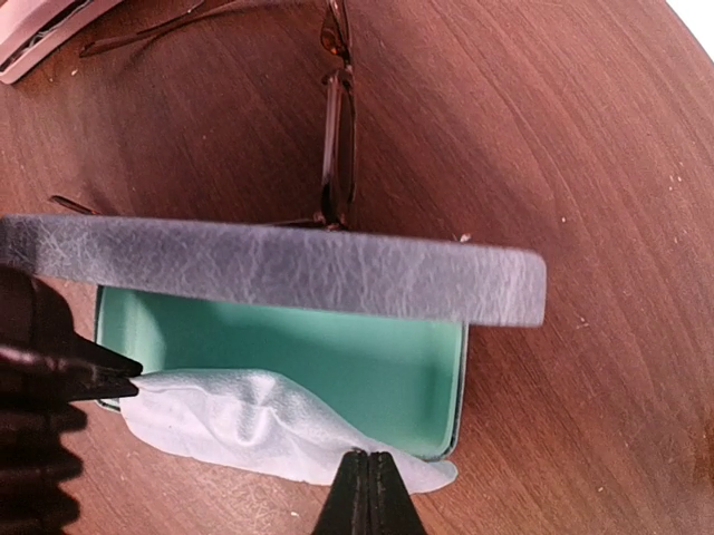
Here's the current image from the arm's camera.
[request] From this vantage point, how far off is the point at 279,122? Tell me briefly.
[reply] 16.7 centimetres, roughly.
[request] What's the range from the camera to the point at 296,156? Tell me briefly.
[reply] Somewhere near 16.6 centimetres.
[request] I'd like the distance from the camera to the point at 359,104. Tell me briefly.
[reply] I'd estimate 16.9 centimetres.
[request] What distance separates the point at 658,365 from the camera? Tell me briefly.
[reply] Close to 16.1 centimetres.
